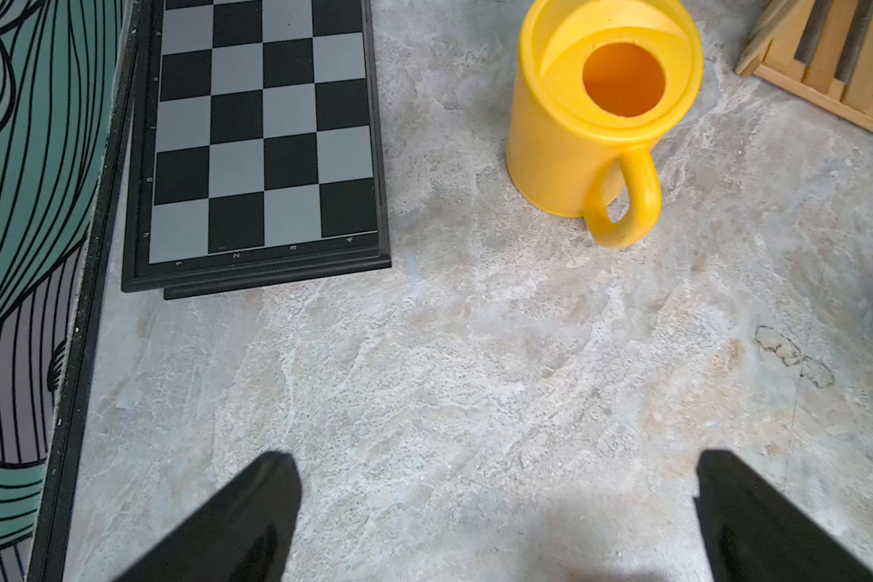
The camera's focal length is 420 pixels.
- How far ahead of the fingertips, in the direction they point, is the chessboard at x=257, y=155? Measure in centimetres.
= 21.0
- Aligning with the chessboard. Lateral correction? Vertical correction? Measure in centimetres. Positive means left and up.
= 15.9, 0.7
- What's the image-vertical offset of the yellow container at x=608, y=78 from the gripper's line in the wrist camera? Measure in centimetres. Positive means up.
= 5.7
- The yellow container — how far ahead of the fingertips along the approach axis? Measure in centimetres.
= 17.9
